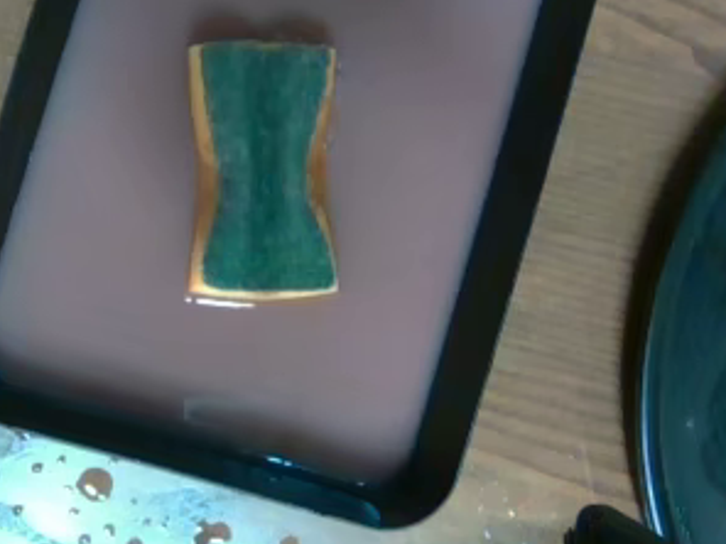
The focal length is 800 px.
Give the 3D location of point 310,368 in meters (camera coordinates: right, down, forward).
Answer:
(-0.022, 0.038, 0.314)

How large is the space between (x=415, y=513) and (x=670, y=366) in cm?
12.0

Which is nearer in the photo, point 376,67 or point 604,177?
point 376,67

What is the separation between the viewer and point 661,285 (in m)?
0.343

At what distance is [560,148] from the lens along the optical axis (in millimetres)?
340

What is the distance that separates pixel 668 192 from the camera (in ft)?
1.155

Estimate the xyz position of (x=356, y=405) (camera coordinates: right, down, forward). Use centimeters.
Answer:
(-0.4, 5.2, 31.8)

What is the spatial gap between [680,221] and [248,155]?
0.180 m

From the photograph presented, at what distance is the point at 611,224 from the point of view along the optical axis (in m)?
0.346

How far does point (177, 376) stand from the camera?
30.1cm

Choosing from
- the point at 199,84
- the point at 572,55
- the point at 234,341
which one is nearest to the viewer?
the point at 199,84

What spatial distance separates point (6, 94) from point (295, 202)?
0.387 feet

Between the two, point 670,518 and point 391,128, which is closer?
point 391,128

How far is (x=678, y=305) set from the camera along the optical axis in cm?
34.7

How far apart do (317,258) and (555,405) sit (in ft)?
0.404

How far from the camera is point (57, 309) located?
28.9 cm

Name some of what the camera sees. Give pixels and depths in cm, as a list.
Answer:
- sponge (266, 170): 28.2 cm
- small tray (420, 143): 32.2 cm

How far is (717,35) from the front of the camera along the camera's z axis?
35.6cm
